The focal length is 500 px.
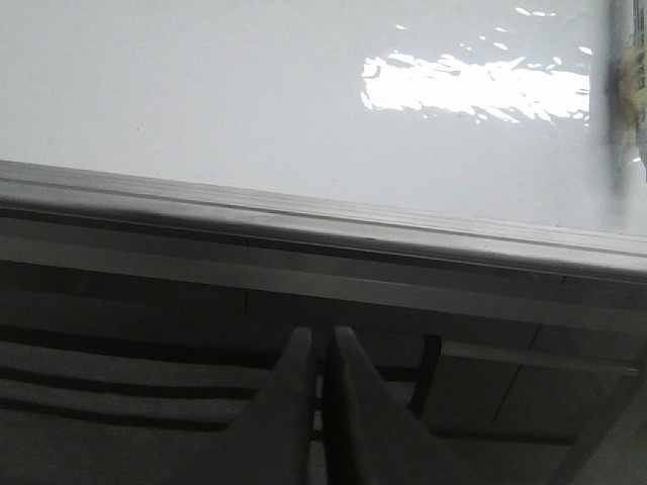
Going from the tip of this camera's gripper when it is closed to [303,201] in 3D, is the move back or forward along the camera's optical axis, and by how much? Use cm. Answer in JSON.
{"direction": "forward", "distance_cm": 12.0}

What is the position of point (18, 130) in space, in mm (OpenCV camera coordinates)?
(-147, -44, 242)

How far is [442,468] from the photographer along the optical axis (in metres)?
0.065

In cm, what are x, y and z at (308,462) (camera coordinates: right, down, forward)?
(-0.2, 3.3, 6.9)

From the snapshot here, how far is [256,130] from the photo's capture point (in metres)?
0.243

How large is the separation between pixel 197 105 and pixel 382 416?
0.662 ft

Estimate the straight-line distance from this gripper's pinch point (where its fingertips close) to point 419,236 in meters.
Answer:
0.128

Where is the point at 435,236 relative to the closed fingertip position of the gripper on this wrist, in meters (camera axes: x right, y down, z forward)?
(0.053, -0.026, 0.117)

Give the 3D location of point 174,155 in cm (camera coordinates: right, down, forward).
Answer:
(-7.2, -3.2, 24.1)

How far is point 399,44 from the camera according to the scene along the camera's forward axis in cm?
25.0

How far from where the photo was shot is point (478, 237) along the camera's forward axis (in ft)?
0.766

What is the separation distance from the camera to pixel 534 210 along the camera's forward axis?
235mm

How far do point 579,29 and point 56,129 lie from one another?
262 millimetres

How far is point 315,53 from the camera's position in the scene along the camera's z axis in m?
0.250

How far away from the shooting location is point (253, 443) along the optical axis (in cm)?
6.9

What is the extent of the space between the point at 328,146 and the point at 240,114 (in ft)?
0.151

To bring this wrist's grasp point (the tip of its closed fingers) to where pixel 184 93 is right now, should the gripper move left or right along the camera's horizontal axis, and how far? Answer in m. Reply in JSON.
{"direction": "left", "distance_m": 0.068}

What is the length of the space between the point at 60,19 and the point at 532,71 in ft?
0.776

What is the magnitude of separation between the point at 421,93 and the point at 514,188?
64 mm

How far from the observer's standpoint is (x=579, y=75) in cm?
24.8

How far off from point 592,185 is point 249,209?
16.3 centimetres

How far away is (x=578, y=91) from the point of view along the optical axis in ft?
0.807
